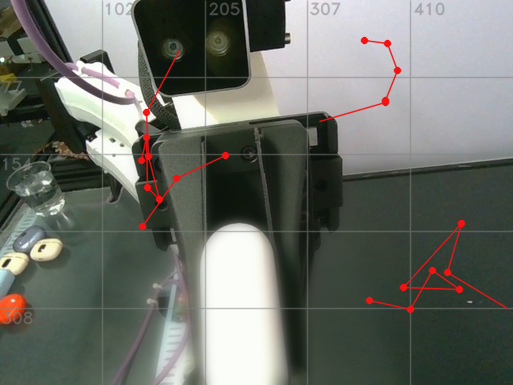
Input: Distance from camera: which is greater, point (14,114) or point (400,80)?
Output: point (14,114)
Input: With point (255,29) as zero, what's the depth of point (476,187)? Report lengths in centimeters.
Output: 51.4cm
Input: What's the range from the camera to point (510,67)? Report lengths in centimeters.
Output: 63.0cm
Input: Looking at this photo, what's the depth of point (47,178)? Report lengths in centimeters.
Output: 70.7cm
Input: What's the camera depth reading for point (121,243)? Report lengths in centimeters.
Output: 64.4cm
